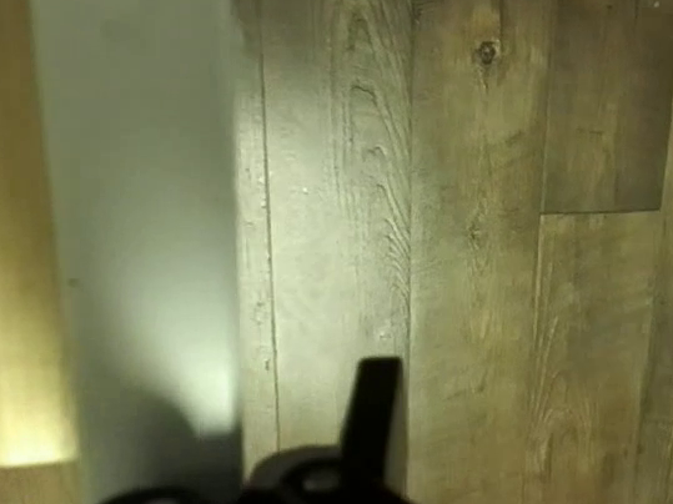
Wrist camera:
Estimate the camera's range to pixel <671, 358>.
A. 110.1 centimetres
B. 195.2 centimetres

A

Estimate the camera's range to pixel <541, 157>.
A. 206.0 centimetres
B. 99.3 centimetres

B

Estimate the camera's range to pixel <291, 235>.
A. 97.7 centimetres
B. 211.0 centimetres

A

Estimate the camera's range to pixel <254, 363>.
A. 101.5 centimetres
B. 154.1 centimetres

A

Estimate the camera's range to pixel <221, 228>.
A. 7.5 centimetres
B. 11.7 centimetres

B

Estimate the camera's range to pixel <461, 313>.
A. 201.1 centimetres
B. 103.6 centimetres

B

